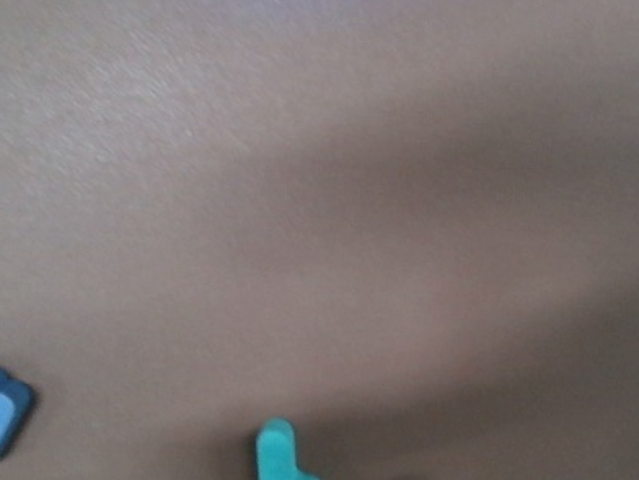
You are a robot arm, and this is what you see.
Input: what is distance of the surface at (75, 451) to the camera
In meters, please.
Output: 0.178 meters, roughly.
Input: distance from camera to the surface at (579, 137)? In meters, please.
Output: That's 0.152 meters.
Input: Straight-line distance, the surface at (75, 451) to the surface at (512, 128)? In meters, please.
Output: Approximately 0.147 meters.
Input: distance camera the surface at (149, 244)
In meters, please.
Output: Depth: 0.166 meters.
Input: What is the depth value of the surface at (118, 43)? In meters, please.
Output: 0.158 meters from the camera.
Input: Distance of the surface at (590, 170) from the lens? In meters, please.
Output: I'd estimate 0.153 meters.
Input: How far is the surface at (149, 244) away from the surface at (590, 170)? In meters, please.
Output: About 0.113 meters.
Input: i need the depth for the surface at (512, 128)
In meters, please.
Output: The depth is 0.153 meters.
